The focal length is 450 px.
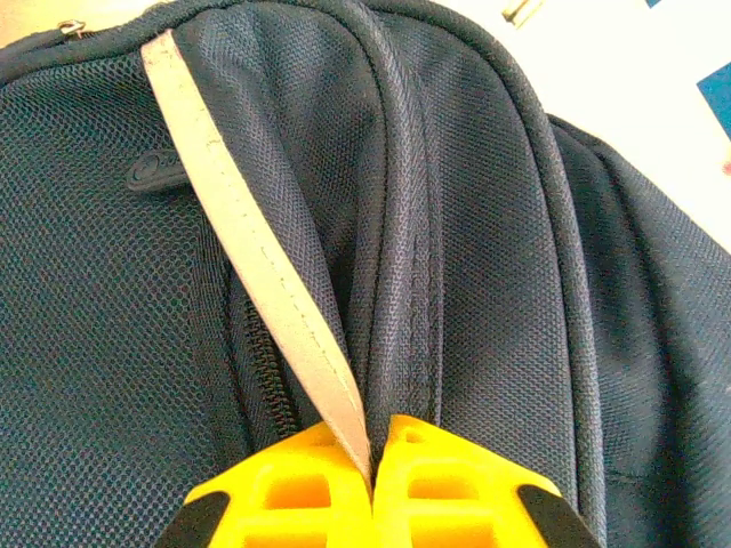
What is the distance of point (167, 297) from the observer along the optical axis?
0.11m

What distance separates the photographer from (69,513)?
101 millimetres

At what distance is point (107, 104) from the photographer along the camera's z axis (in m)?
0.11

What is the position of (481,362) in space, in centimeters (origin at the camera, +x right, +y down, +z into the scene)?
(2.5, 2.0, 9.9)

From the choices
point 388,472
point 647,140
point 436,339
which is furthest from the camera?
point 647,140

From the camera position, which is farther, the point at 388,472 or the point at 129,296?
the point at 129,296

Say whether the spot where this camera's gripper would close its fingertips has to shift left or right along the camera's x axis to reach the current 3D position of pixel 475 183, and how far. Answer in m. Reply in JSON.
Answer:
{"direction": "right", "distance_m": 0.025}

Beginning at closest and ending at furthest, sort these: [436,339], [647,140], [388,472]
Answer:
[388,472], [436,339], [647,140]

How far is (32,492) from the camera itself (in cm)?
10.3

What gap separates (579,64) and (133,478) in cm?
74.7

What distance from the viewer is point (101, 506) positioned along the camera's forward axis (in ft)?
0.33

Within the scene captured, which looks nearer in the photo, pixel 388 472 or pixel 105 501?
pixel 388 472

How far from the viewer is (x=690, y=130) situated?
582mm

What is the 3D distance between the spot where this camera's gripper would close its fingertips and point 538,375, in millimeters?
38

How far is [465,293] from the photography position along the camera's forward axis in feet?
0.34

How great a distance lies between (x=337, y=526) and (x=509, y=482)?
26 mm

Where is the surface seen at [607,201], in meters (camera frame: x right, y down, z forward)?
(0.078, -0.023, 0.145)

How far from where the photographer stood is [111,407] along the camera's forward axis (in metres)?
0.11

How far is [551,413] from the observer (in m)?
0.09

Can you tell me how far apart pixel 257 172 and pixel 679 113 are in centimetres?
68.7

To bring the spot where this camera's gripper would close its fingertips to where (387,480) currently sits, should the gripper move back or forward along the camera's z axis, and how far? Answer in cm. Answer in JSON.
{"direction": "back", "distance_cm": 2.7}

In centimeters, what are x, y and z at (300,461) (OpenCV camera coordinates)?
(-1.1, 3.1, 7.2)

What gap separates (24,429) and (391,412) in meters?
0.09

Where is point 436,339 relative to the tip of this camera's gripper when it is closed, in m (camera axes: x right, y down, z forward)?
(0.014, -0.020, 0.005)

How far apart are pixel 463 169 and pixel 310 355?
0.200ft

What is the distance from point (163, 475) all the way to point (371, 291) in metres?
0.07
